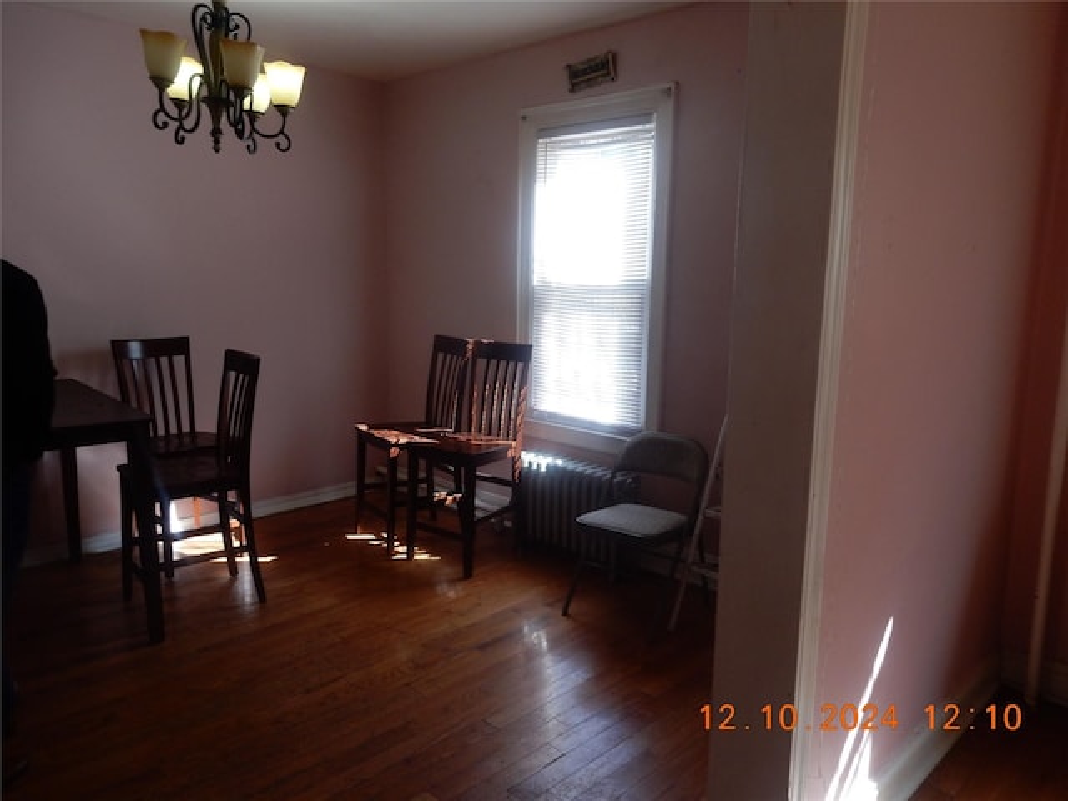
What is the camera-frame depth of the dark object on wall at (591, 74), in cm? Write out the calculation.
Opposite edges: (566, 78), (617, 64)
Physical span across the line of sight: about 24.3 cm
Span in the image = sqrt((617 - 566)^2 + (78 - 64)^2) = 53 px
Focal length: about 760 px
Depth = focal length * physical span / span in the image = 760 * 24.3 / 53 = 348.5 cm
